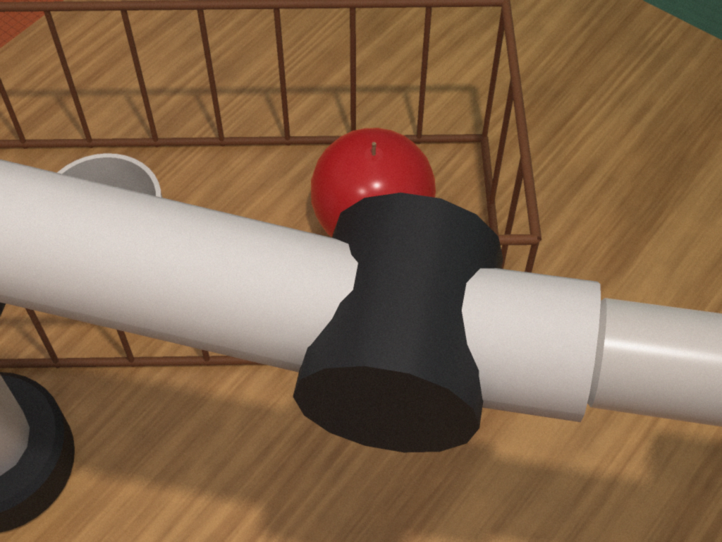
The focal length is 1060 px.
- Please report the distance between the lens and the spot at pixel column 139, row 5. (in inches) Number only.
= 25
- Can you tell how far the spot at pixel column 80, row 473 is from the camera (inches)? Number only.
= 25
- What's the depth of the spot at pixel column 147, row 521 in this frame (inches)? Number only.
= 24
- Give the depth of the spot at pixel column 424, row 306 relative to the camera. (in inches) Number only.
= 15
- what is distance of the spot at pixel column 178, row 520 to the camera
(in inches) Number only.
= 24
